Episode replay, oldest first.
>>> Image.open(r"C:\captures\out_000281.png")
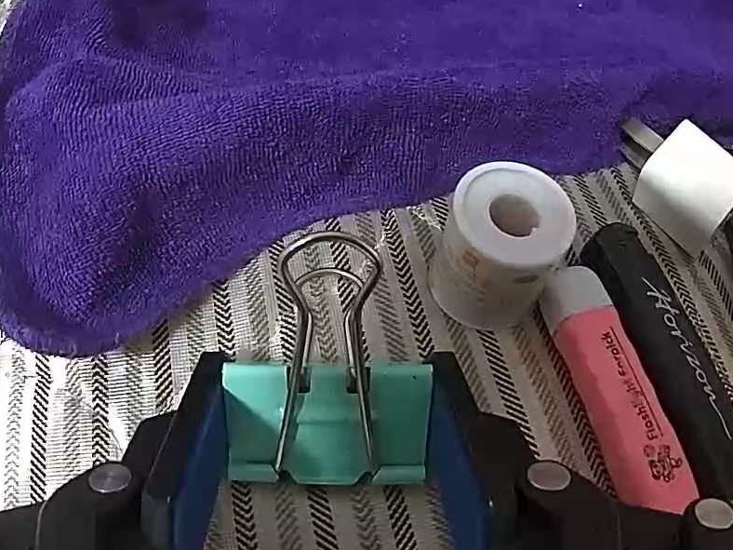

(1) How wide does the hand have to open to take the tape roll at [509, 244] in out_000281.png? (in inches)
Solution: roughly 1.0 inches
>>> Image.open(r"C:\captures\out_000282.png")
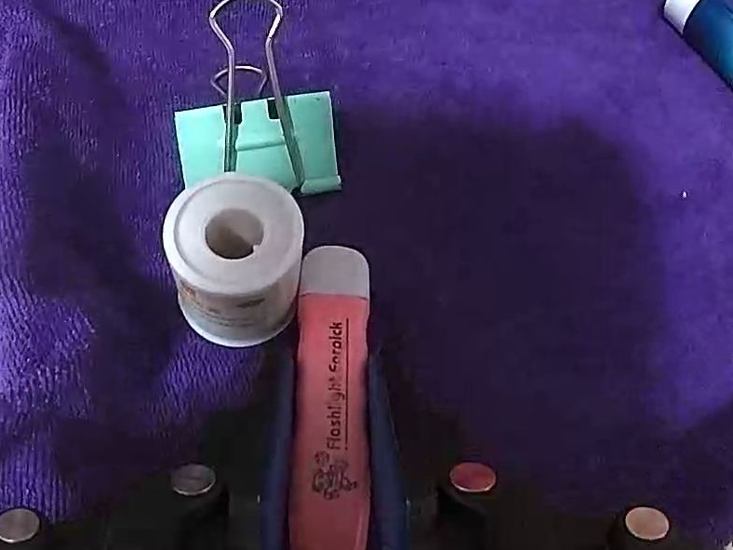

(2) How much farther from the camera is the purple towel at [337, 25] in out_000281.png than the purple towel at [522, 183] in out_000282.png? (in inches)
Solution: 1.8 inches
